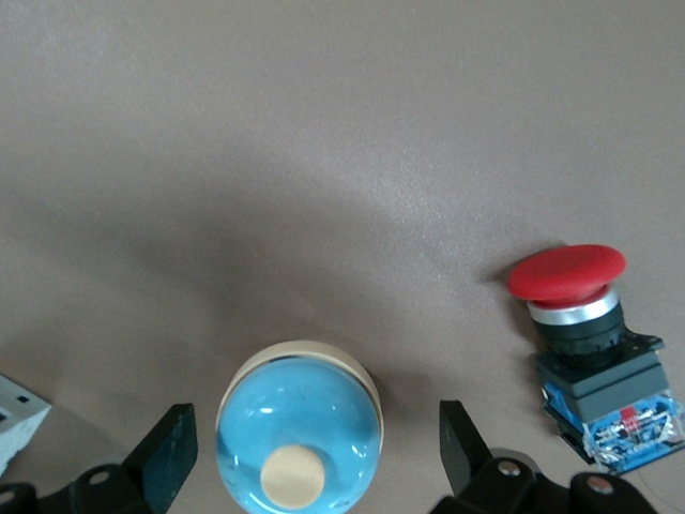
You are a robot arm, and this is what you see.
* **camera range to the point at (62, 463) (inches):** 6.4
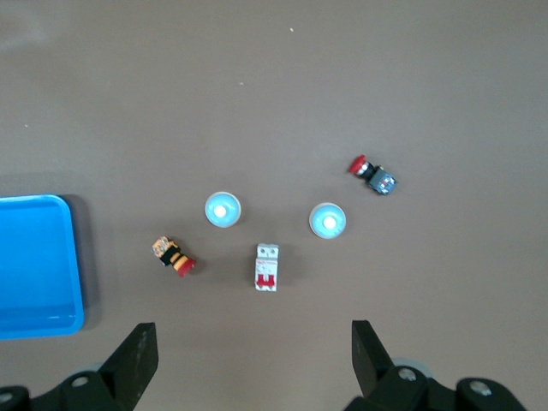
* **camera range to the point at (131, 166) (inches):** 23.9
